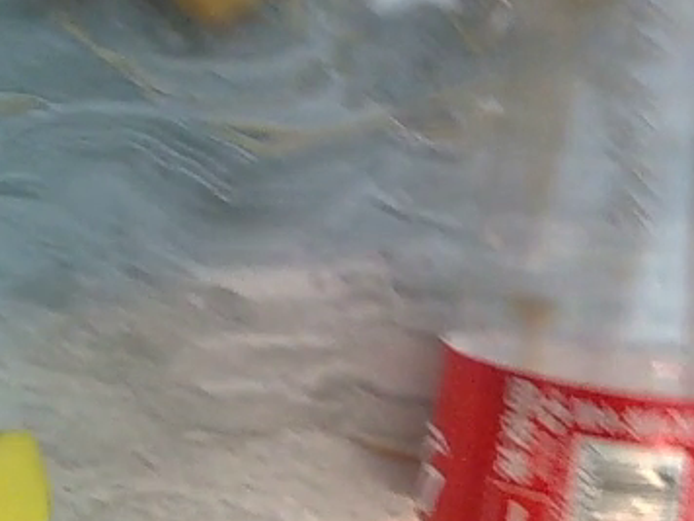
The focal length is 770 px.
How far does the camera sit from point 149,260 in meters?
0.172

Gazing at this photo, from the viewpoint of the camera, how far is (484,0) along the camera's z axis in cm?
18.2

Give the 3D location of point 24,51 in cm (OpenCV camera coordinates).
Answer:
(-6.8, -4.4, 16.4)

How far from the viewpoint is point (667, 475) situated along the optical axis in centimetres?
13.0

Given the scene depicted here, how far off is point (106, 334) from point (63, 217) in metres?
0.027

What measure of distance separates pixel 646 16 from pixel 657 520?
0.126m

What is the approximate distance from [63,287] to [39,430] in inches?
1.19

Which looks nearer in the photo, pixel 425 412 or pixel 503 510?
pixel 503 510

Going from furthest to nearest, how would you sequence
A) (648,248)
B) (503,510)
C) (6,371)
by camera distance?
(648,248), (6,371), (503,510)

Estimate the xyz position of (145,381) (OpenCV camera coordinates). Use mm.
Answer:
(-44, 26, 173)

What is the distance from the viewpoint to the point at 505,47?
0.184 meters

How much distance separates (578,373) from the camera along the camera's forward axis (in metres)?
0.134

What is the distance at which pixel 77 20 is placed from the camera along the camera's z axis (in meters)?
0.165

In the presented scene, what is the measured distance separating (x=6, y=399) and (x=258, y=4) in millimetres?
100

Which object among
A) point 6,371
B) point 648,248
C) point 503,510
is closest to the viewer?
point 503,510

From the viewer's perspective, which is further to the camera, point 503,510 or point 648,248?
point 648,248

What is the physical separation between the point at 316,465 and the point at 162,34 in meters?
0.103

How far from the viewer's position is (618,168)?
191 mm

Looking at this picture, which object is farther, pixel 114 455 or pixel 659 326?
pixel 659 326

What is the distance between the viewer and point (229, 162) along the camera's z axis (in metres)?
0.173

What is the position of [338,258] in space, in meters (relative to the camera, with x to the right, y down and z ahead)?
(-0.002, -0.001, 0.179)

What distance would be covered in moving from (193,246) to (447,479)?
0.241 feet

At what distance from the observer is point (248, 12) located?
17.2 cm
